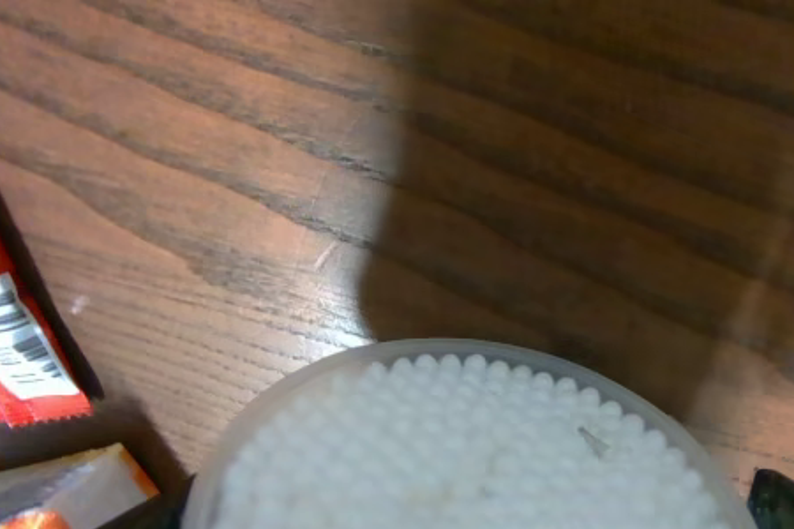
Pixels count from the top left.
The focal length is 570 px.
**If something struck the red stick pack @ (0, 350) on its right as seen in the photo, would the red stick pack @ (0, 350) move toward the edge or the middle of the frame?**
the edge

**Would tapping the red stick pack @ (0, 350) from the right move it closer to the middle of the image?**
no

